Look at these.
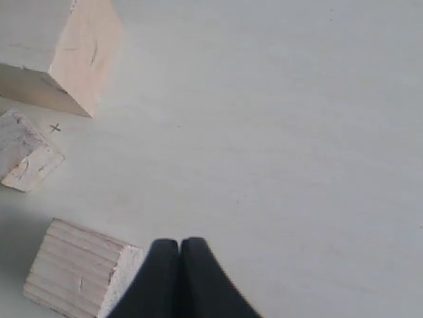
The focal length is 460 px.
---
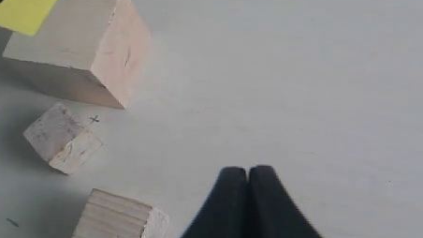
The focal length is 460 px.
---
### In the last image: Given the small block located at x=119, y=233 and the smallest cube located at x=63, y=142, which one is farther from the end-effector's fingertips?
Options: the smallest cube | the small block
the smallest cube

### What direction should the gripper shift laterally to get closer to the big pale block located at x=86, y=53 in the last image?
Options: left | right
left

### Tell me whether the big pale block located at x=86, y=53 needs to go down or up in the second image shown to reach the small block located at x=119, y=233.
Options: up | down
down

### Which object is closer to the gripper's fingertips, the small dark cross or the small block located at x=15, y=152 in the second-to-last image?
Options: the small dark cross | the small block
the small block

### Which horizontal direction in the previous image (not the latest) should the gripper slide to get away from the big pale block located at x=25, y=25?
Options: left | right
right

